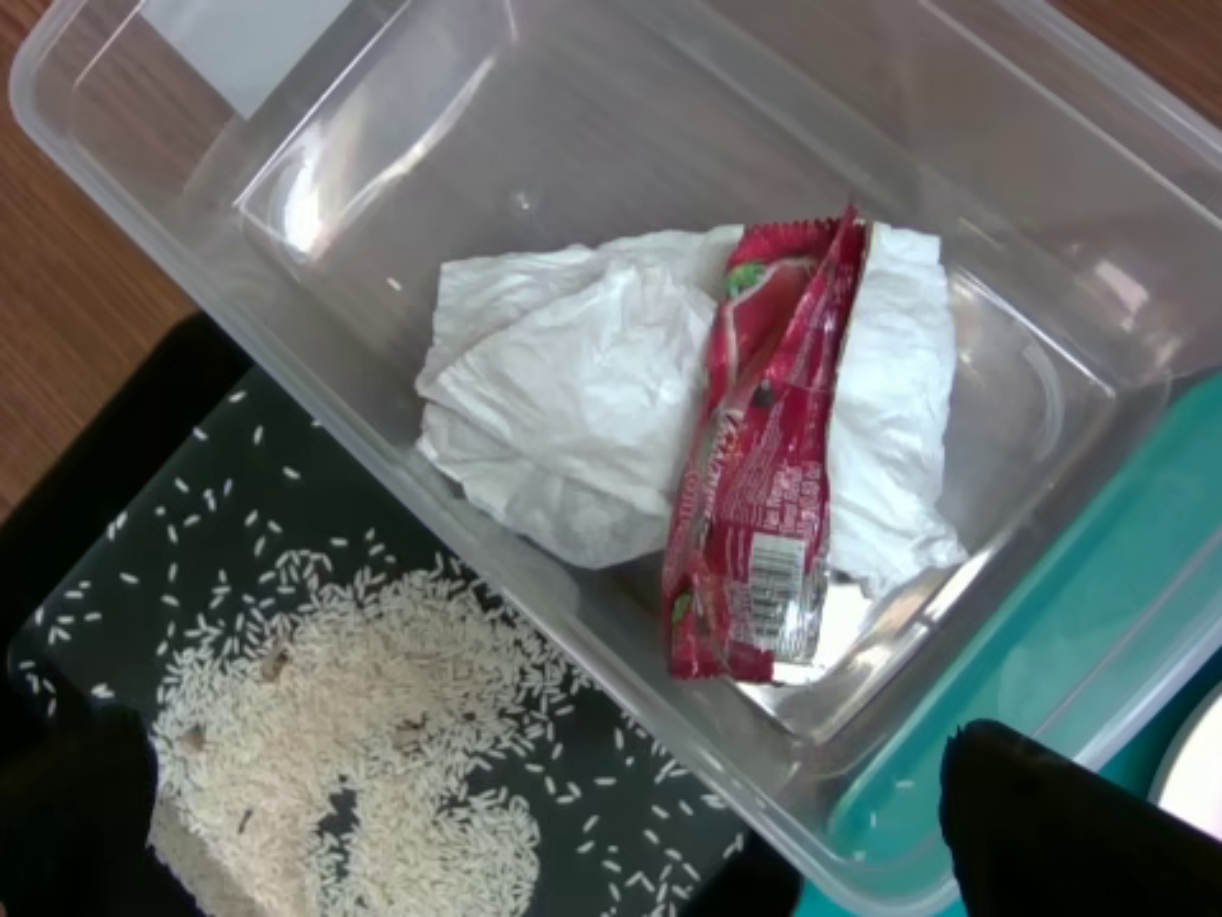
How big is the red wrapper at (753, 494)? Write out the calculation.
Physical span ≈ 12.5 cm
Edge pixels: (731, 675), (787, 225)
Span in pixels = √((787 − 731)² + (675 − 225)²) = 453 px
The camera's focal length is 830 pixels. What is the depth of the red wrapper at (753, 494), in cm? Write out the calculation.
Depth = focal length × physical span / span in pixels = 830 × 12.5 / 453 = 22.9 cm
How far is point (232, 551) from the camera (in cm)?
30.9
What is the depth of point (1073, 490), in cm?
26.8
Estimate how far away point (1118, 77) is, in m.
0.19
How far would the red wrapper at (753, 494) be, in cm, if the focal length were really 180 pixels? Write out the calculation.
Depth = focal length × physical span / span in pixels = 180 × 12.5 / 453 = 5.0 cm
